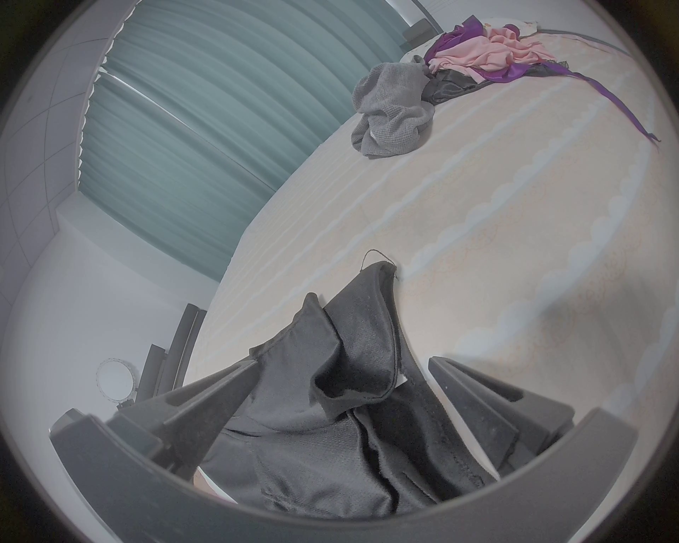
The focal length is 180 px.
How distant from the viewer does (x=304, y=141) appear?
47.87 inches

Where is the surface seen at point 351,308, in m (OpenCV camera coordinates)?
(0.010, 0.030, 0.147)

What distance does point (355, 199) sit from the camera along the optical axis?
0.868 ft

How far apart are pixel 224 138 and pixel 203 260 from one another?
1525 mm

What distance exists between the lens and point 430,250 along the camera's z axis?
0.14m

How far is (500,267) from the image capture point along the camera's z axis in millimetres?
92

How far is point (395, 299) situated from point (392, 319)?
0.02 metres

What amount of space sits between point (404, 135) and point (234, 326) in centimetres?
48.9

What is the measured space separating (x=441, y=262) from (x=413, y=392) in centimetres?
9.1

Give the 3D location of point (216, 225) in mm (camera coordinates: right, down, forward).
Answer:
(-1280, -488, 1661)

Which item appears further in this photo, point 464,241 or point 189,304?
point 189,304

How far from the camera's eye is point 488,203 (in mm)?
114

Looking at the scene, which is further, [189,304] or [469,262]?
[189,304]

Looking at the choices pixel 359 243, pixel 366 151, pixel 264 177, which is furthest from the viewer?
pixel 264 177

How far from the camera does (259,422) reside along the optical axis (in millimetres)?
147

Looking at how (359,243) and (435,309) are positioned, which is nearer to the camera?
(435,309)

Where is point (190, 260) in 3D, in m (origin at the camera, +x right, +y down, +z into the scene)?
(-1.914, -0.144, 1.959)

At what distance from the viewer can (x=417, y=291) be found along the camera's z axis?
0.13 meters

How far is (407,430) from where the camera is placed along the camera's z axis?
0.249 feet

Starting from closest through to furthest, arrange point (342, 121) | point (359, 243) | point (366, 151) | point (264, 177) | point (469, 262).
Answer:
point (469, 262)
point (359, 243)
point (366, 151)
point (342, 121)
point (264, 177)

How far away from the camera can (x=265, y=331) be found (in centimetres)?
26.2

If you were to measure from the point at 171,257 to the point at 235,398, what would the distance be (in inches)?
110.81

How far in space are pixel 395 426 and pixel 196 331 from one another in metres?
2.53
